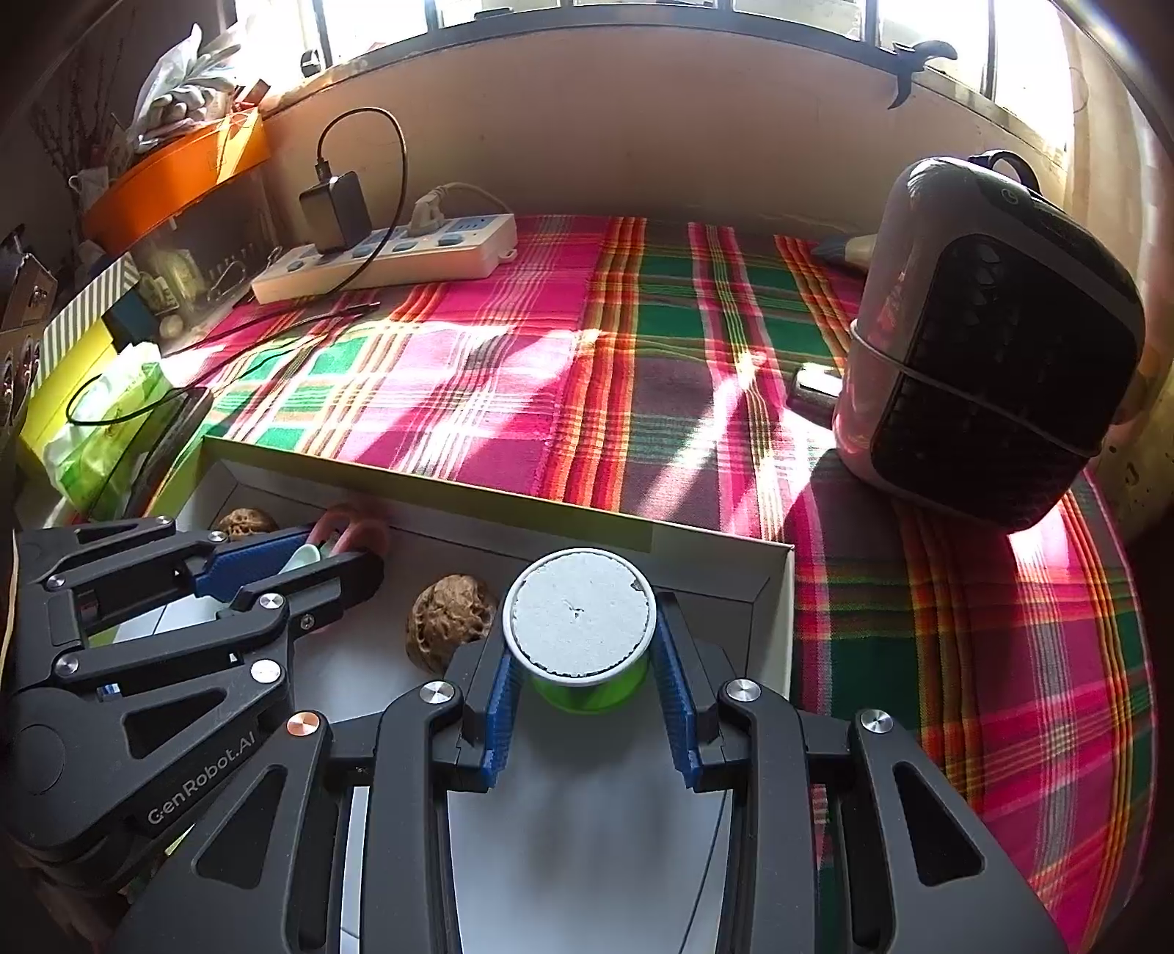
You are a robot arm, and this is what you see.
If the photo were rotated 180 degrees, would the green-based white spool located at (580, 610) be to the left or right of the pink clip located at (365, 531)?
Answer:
left
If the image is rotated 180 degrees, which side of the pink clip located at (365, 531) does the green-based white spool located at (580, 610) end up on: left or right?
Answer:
left
